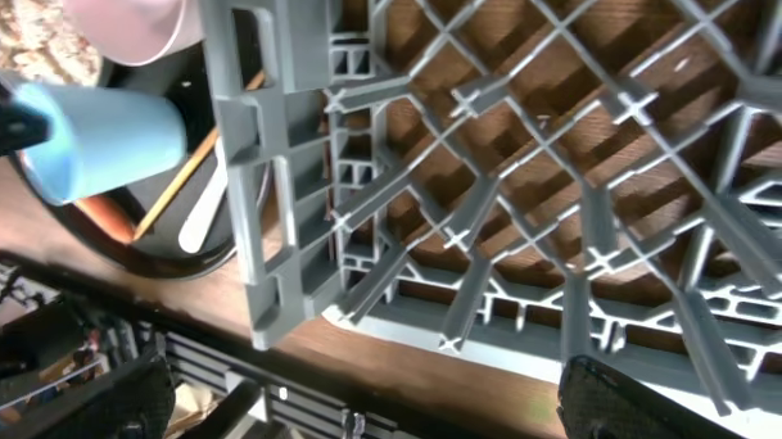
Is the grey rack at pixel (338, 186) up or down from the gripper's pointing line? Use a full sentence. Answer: For pointing at the grey rack at pixel (338, 186), the required vertical shift in the tool frame is down.
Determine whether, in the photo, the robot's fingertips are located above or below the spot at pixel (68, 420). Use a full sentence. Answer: In the photo, the robot's fingertips are above the spot at pixel (68, 420).
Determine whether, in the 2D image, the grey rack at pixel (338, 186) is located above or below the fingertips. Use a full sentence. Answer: In the 2D image, the grey rack at pixel (338, 186) is above the fingertips.
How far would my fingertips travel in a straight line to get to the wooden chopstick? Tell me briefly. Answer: Distance from the fingertips to the wooden chopstick: 29.4 centimetres.
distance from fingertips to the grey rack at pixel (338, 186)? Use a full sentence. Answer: The gap from the gripper tips to the grey rack is around 18.9 centimetres.
